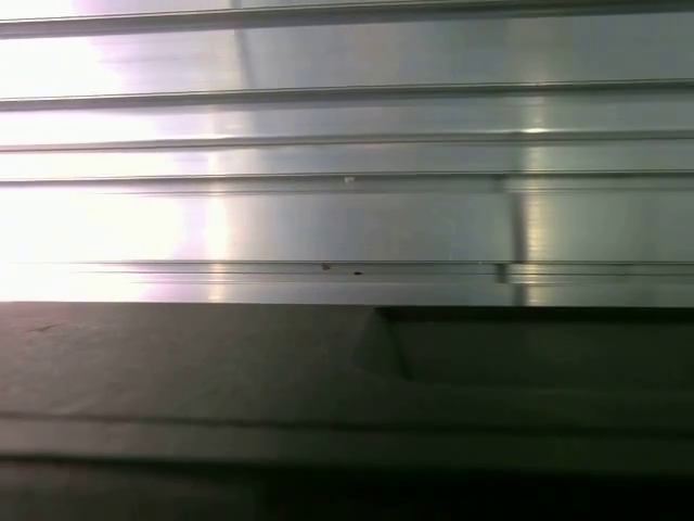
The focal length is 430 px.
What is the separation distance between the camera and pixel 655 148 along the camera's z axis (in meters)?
0.194

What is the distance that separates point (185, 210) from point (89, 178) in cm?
5.2

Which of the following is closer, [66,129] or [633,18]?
[633,18]

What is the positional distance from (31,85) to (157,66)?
6.3 cm

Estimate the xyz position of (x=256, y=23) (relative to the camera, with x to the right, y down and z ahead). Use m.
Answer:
(-0.042, -0.111, 0.197)

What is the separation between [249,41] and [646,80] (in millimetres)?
178

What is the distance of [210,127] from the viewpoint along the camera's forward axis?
0.204m

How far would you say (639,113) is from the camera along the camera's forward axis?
0.624 feet

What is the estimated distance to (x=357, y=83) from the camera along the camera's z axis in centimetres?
19.5

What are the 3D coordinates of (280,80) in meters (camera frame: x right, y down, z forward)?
(-0.031, -0.084, 0.197)

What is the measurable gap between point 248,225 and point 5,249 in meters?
0.134

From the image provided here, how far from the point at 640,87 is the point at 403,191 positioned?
4.46 inches

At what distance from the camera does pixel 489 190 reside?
0.677 ft

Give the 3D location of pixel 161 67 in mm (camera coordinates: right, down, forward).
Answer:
(-87, -92, 200)

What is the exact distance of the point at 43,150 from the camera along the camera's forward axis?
0.700 feet

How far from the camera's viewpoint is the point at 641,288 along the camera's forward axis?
0.209 meters

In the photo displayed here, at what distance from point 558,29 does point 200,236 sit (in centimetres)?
19.2

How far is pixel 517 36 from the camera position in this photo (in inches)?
7.45

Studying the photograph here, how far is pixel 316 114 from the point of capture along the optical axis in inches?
7.84
